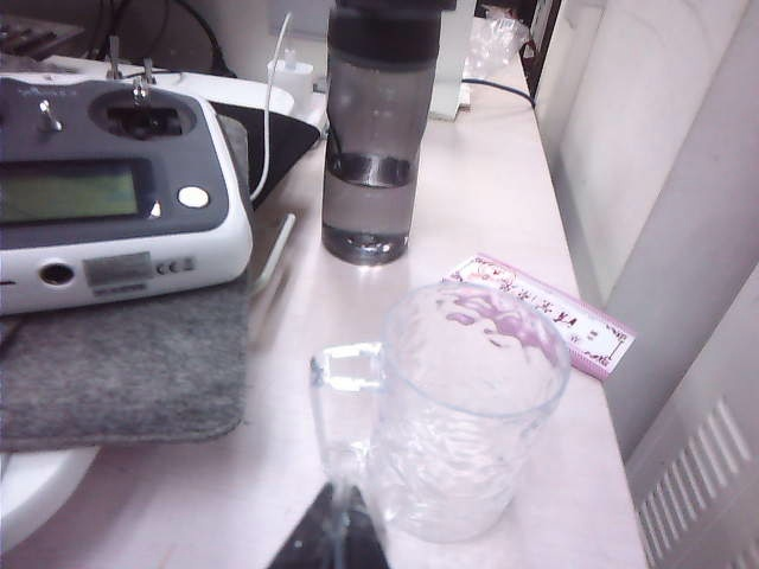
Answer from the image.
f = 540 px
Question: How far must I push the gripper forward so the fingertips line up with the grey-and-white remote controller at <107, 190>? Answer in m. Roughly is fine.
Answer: Ignoring sideways offset, the grey-and-white remote controller at <107, 190> is ahead of the fingertips along the gripper's pointing direction by 0.17 m.

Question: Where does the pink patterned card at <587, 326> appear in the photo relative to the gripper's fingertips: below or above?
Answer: In the photo, the pink patterned card at <587, 326> is above the gripper's fingertips.

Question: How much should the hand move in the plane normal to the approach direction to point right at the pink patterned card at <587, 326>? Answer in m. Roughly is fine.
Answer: The alignment correction needed for the pink patterned card at <587, 326> in the gripper frame is 0.14 m right and 0.13 m down.

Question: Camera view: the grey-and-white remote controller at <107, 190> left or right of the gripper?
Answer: From the hand's current position, the grey-and-white remote controller at <107, 190> is to the left.

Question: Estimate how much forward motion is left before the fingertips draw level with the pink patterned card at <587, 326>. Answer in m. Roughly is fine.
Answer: Along where the gripper points, the separation between its tips and the pink patterned card at <587, 326> is 0.25 m.

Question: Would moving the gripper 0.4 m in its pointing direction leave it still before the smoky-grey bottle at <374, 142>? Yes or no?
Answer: no

